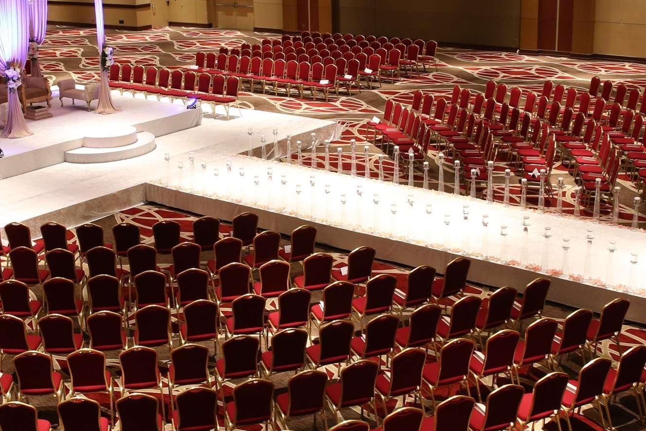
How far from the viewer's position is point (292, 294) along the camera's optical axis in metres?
8.87

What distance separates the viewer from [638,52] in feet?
77.2

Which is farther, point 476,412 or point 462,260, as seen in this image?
point 462,260

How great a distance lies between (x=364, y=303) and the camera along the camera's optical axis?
9224 mm

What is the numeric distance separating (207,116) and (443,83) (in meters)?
5.86

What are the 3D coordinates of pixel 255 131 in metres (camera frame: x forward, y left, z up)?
(16.58, 1.14, 1.41)

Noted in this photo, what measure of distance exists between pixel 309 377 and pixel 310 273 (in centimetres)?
256

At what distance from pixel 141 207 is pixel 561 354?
6758 mm

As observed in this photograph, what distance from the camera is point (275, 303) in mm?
10104

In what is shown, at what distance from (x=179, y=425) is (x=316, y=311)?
94.3 inches

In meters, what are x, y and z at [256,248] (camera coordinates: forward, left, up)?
(10.57, 0.72, -0.35)

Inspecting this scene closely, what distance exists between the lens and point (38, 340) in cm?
926

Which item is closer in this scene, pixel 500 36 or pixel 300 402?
pixel 300 402

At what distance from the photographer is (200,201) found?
13.0 metres

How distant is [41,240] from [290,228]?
2.94 m

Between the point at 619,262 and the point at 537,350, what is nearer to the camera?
the point at 537,350

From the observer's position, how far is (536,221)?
1119 centimetres

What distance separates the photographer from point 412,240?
10858 millimetres

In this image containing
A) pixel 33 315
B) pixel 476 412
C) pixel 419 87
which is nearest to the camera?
pixel 476 412

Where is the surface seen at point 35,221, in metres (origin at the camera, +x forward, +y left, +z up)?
(12.26, 3.64, -0.07)

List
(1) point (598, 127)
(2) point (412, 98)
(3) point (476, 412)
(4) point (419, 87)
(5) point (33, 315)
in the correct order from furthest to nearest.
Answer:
(4) point (419, 87)
(2) point (412, 98)
(1) point (598, 127)
(5) point (33, 315)
(3) point (476, 412)

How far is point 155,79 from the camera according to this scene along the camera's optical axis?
19.5 metres

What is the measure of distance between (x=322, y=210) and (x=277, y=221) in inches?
22.1
